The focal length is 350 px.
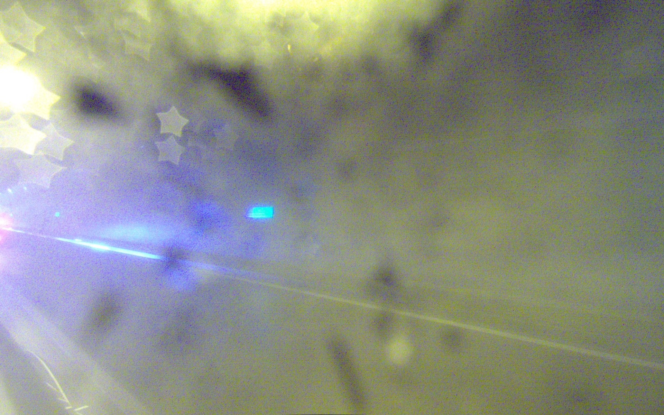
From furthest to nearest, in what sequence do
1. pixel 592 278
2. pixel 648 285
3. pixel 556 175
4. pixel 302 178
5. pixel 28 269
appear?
pixel 28 269, pixel 302 178, pixel 556 175, pixel 592 278, pixel 648 285

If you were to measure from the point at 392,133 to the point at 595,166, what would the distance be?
11.0 ft

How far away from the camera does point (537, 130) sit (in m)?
5.30

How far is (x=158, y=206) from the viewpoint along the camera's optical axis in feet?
47.4

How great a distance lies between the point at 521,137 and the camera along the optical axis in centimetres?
548

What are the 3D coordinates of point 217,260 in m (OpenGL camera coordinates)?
(-3.31, -1.59, -10.42)

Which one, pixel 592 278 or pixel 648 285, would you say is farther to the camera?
pixel 592 278

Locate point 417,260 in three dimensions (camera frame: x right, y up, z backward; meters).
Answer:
(1.71, -0.99, -6.47)

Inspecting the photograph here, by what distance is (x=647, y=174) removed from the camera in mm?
4510

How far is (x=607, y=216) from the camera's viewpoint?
4763 mm

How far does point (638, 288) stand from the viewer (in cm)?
443

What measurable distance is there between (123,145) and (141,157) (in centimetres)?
130

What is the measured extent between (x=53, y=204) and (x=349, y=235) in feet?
96.4

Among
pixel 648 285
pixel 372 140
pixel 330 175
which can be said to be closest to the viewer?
pixel 648 285

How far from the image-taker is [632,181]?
15.0 feet

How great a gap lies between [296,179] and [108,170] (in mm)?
13909

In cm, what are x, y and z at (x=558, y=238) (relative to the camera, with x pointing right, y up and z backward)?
(343, -47, -511)

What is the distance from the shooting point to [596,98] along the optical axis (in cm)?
481

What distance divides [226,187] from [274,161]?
100 inches

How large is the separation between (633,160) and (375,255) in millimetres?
4278

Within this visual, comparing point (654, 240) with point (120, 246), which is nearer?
point (654, 240)

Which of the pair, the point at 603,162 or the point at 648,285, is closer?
the point at 648,285

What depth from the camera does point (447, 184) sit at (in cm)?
624
